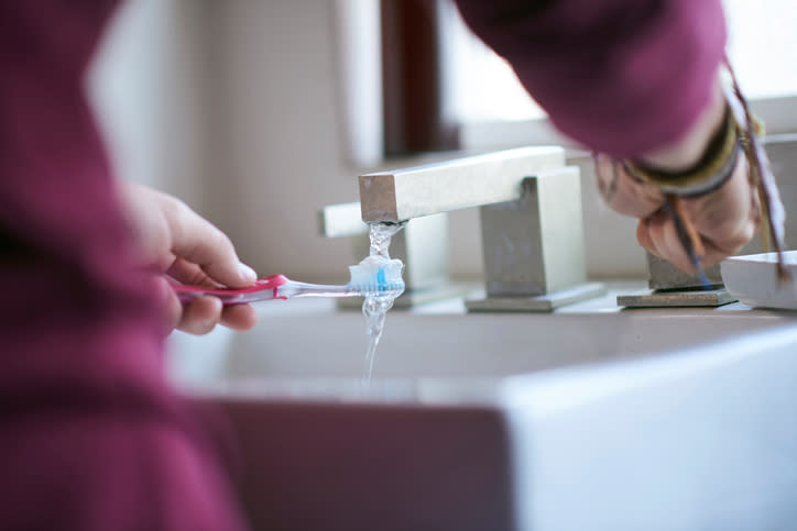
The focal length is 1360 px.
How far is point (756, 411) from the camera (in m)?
0.60
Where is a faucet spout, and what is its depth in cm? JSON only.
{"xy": [454, 184], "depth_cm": 74.9}
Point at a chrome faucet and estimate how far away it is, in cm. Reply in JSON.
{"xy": [506, 221], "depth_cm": 84.4}
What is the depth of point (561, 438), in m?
0.52
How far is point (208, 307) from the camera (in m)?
0.67
